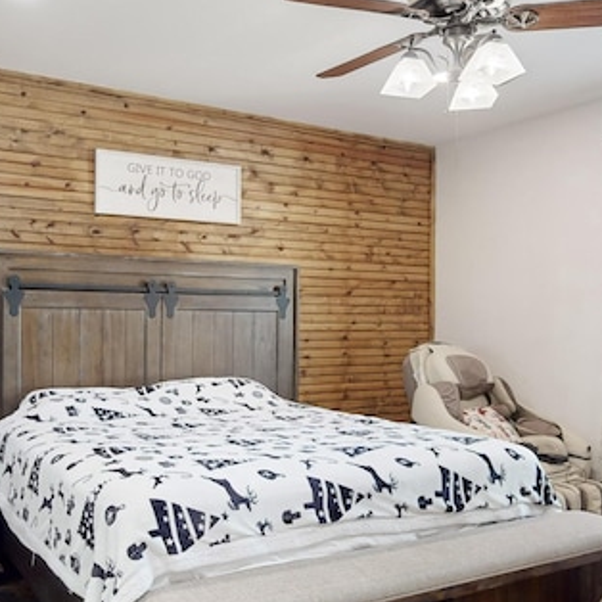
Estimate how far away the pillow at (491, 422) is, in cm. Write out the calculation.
Endpoints: (462, 418), (519, 435)
Physical size ≈ 36.5 cm
Size in pixels = √((519 − 462)² + (435 − 418)²) = 59 px
Focal length ≈ 720 px
Distance = focal length × physical size / size in pixels = 720 × 36.5 / 59 = 445.4 cm
